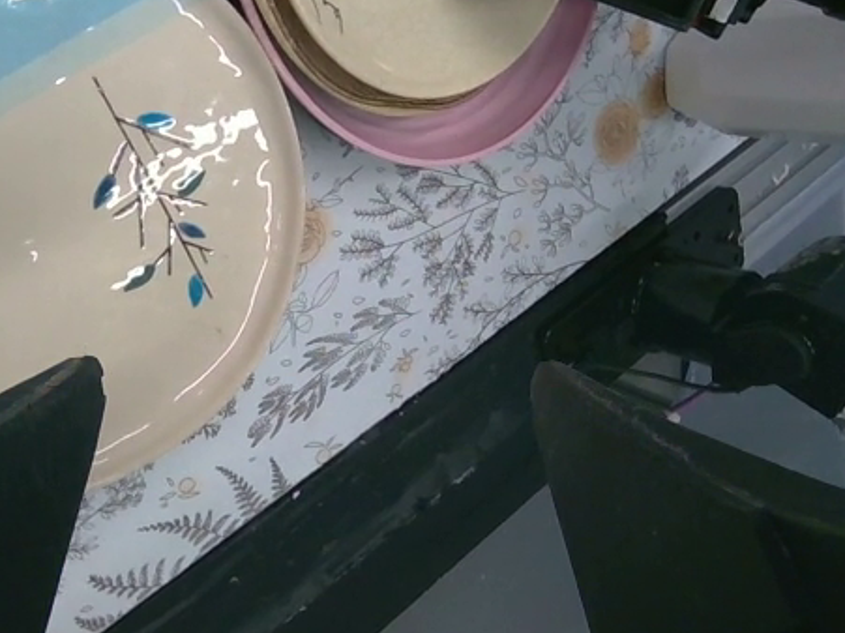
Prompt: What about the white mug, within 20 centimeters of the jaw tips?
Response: No.

